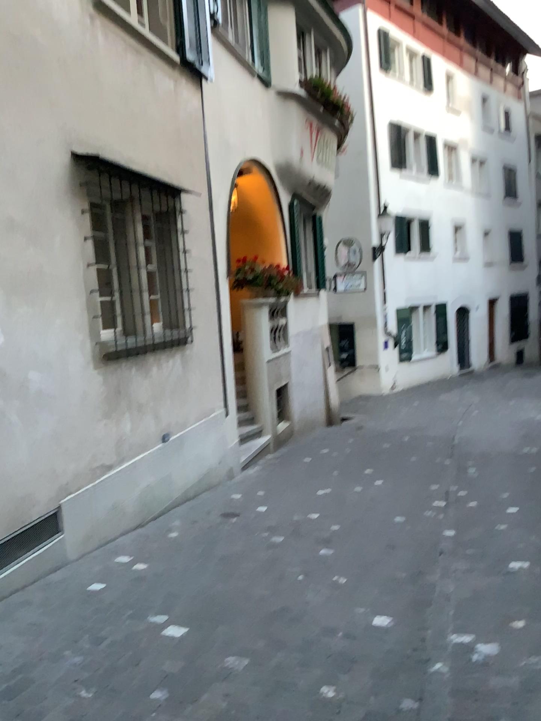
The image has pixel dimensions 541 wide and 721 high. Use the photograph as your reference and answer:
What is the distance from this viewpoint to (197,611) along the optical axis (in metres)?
3.24

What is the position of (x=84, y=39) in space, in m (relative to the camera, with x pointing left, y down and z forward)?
(1.37, -2.31, 4.44)

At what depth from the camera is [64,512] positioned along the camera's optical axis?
13.0 feet

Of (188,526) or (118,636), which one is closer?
(118,636)

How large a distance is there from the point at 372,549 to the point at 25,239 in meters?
3.17

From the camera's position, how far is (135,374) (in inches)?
195

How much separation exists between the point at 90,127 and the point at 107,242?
842mm

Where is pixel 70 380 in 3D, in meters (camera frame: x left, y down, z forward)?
(1.36, 0.19, 4.09)

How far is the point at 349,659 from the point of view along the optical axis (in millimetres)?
2746

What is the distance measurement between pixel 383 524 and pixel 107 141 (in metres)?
3.77

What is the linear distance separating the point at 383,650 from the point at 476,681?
1.47ft

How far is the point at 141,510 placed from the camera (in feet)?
16.2

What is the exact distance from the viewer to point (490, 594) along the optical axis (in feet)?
11.5

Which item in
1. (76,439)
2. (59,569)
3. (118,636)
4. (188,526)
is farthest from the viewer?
(188,526)

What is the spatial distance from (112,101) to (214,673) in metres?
4.10

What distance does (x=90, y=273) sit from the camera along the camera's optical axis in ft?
14.2

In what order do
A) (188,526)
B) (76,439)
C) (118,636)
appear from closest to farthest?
(118,636)
(76,439)
(188,526)

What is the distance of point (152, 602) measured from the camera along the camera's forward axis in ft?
11.0

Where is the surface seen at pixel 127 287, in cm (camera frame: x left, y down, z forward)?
(113, -52, 477)

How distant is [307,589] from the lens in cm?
360

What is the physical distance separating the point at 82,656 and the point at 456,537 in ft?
9.74

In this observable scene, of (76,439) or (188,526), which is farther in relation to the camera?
(188,526)
